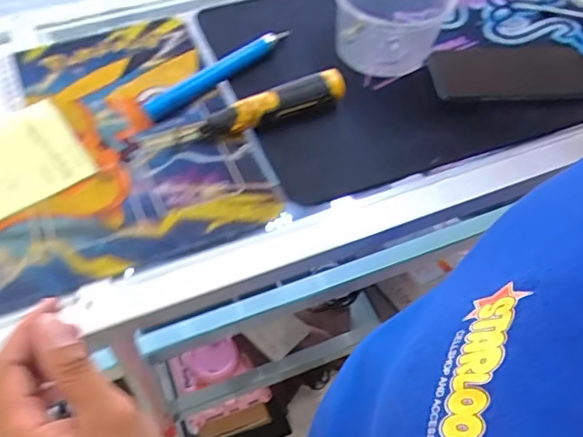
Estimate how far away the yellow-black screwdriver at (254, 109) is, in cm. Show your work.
Opposite edges: (143, 151), (344, 80)
Real span across the line of sight ~ 19.4 cm
Span in the image = sqrt((344 - 143)**2 + (151 - 80)**2) = 213 px
Focal length ~ 520 px
Depth = focal length * real span / span in the image = 520 * 19.4 / 213 = 47.4 cm
